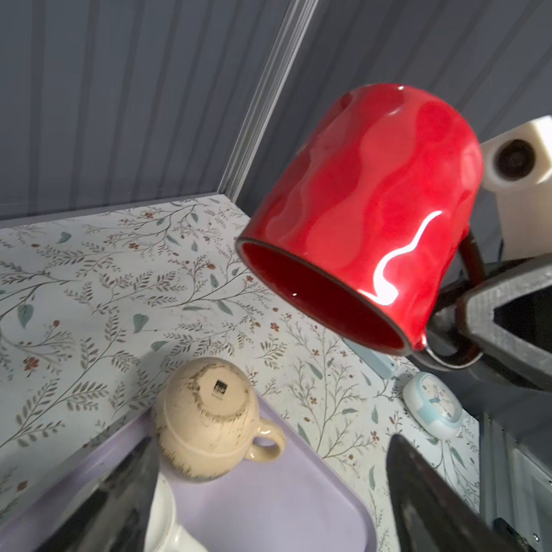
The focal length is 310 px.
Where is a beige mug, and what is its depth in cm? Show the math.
Pixel: (205, 411)
Edge pixels: (176, 371), (236, 464)
Apparent size = √((236 - 176)² + (464 - 371)²) = 111 px
True size ≈ 9.4 cm
Distance from the camera = focal length · true size / apparent size = 310 · 9.4 / 111 = 26.3 cm
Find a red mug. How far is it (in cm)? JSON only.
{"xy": [355, 231], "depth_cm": 10.5}
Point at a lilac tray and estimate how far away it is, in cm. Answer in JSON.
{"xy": [282, 504], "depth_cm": 32.4}
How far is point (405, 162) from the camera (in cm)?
11.0
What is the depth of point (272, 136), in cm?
70.3
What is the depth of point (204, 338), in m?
0.43
